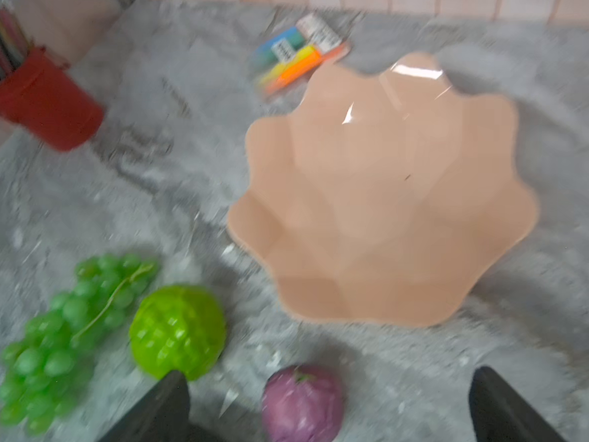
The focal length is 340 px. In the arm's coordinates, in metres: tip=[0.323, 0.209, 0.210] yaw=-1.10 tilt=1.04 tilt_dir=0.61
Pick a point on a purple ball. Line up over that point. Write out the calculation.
Purple ball: pixel (305, 390)
Where the gripper would land: (385, 405)
Offset right in the picture ≈ -0.048 m
Offset up in the picture ≈ 0.007 m
Picture right, in the arm's axes = (cos(yaw), sin(yaw)) = (cos(-1.10), sin(-1.10)) = (0.454, -0.891)
Picture up, in the arm's axes = (-sin(yaw), cos(yaw)) = (0.891, 0.454)
Move = offset right · picture right + offset up · picture up = -0.048 · (0.454, -0.891) + 0.007 · (0.891, 0.454) = (-0.016, 0.046) m
New position = tip + move = (0.323, 0.209) + (-0.016, 0.046) = (0.307, 0.255) m
Length of the move = √((-0.016)² + 0.046²) = 0.049 m
Lined up to begin with (within 0.02 m)? 0.049 ≥ 0.02, so no
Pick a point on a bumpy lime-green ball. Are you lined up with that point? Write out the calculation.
Bumpy lime-green ball: pixel (177, 329)
Where the gripper would land: (385, 405)
Offset right in the picture ≈ -0.147 m
Offset up in the picture ≈ 0.048 m
Picture right, in the arm's axes = (cos(yaw), sin(yaw)) = (cos(-1.10), sin(-1.10)) = (0.454, -0.891)
Picture up, in the arm's axes = (-sin(yaw), cos(yaw)) = (0.891, 0.454)
Move = offset right · picture right + offset up · picture up = -0.147 · (0.454, -0.891) + 0.048 · (0.891, 0.454) = (-0.024, 0.153) m
New position = tip + move = (0.323, 0.209) + (-0.024, 0.153) = (0.299, 0.362) m
Length of the move = √((-0.024)² + 0.153²) = 0.155 m
Lined up (within 0.02 m)? 0.155 ≥ 0.02, so no
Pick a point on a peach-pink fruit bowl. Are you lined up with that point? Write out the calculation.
Peach-pink fruit bowl: pixel (385, 204)
Where the gripper would land: (385, 405)
Offset right in the picture ≈ 0.017 m
Offset up in the picture ≈ 0.160 m
Picture right, in the arm's axes = (cos(yaw), sin(yaw)) = (cos(-1.10), sin(-1.10)) = (0.454, -0.891)
Picture up, in the arm's axes = (-sin(yaw), cos(yaw)) = (0.891, 0.454)
Move = offset right · picture right + offset up · picture up = 0.017 · (0.454, -0.891) + 0.160 · (0.891, 0.454) = (0.150, 0.057) m
New position = tip + move = (0.323, 0.209) + (0.150, 0.057) = (0.473, 0.266) m
Length of the move = √(0.150² + 0.057²) = 0.160 m
Lined up (within 0.02 m)? 0.160 ≥ 0.02, so no
